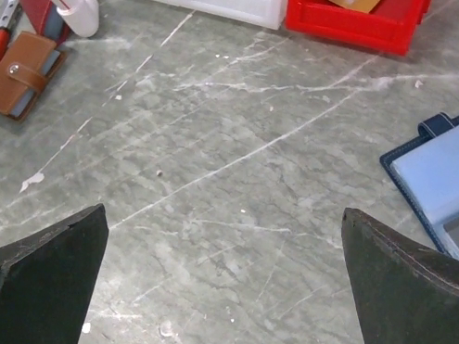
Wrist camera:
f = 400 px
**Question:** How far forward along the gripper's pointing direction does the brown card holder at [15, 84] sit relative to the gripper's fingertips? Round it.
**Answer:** Roughly 29 cm

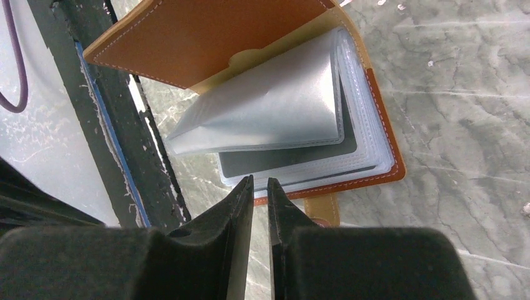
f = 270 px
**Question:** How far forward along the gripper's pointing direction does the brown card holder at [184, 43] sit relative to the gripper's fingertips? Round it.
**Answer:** Roughly 3 cm

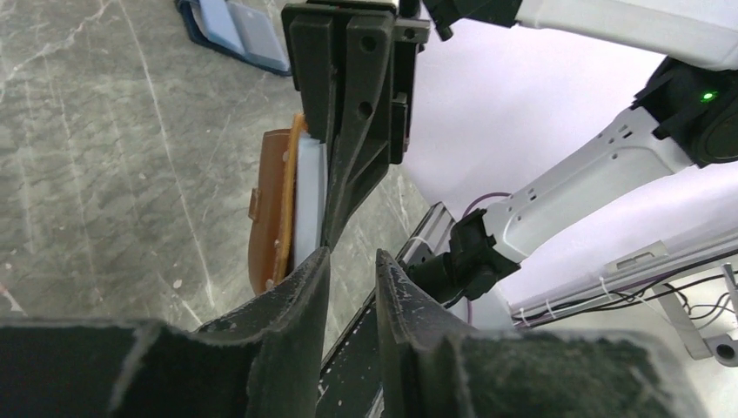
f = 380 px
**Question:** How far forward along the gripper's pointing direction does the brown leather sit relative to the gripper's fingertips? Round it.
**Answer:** Roughly 6 cm

